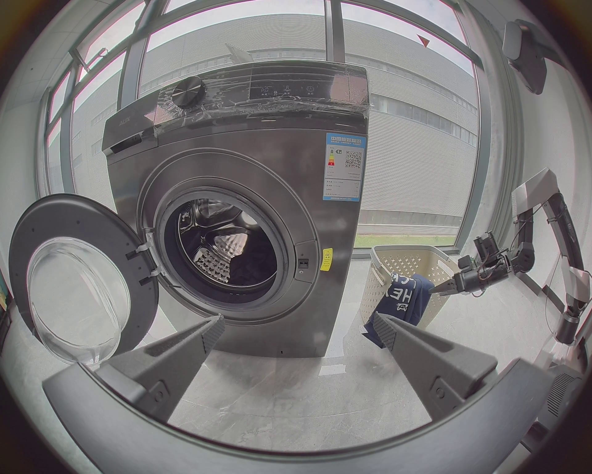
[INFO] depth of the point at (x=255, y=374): 47 cm
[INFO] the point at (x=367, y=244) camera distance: 120 cm
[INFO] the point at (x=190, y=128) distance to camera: 21 cm
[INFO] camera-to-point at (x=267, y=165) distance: 24 cm
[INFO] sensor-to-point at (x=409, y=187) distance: 102 cm
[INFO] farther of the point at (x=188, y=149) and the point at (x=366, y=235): the point at (x=366, y=235)
